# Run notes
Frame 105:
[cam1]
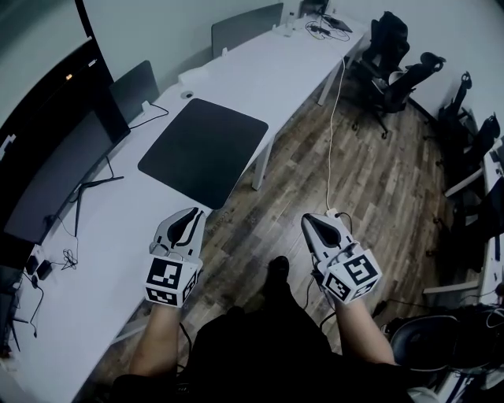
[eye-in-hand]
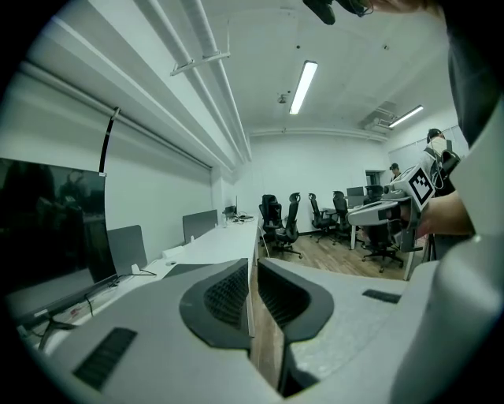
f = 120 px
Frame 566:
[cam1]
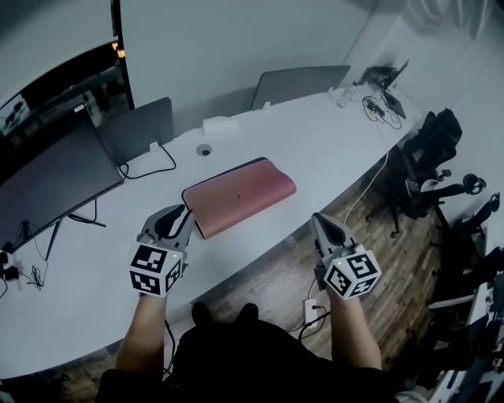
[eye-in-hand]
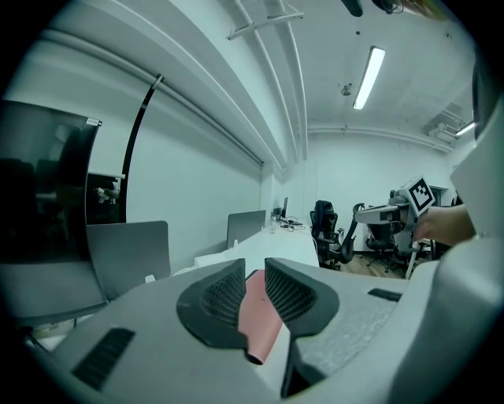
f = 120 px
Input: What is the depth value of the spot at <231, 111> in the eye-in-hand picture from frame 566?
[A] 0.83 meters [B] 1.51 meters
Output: A
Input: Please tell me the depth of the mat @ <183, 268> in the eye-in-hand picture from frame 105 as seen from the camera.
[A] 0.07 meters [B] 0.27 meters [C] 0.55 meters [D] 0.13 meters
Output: C
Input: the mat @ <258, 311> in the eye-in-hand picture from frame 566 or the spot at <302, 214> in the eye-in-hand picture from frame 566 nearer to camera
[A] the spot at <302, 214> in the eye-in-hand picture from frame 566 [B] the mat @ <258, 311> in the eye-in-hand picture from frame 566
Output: B
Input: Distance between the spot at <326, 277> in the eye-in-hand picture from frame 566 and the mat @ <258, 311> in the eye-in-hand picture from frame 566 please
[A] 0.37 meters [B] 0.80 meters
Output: A
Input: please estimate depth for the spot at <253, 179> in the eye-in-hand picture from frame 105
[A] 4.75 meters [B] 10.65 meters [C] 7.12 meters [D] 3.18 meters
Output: D
